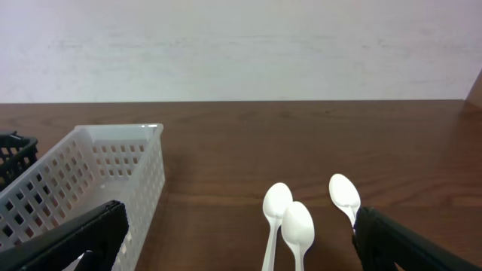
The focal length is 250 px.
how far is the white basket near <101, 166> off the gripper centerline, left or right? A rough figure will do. left: 20 centimeters
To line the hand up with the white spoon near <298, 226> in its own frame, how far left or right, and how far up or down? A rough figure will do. right: 7 centimeters; down: 14 centimeters
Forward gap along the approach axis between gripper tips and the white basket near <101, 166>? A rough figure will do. around 23 centimeters
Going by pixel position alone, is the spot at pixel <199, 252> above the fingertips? no
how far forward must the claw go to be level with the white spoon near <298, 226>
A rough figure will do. around 14 centimeters
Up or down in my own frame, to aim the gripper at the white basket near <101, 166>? down
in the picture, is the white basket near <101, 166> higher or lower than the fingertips higher
